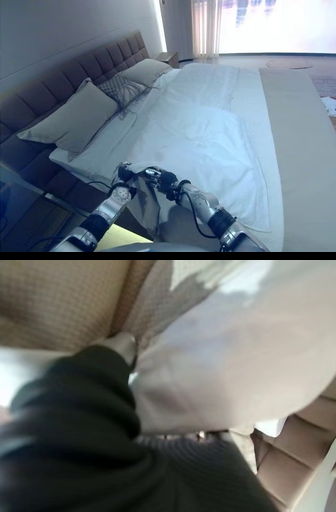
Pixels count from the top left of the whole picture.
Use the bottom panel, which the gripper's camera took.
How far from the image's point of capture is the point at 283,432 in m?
0.773

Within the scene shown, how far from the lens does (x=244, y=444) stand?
78.4cm
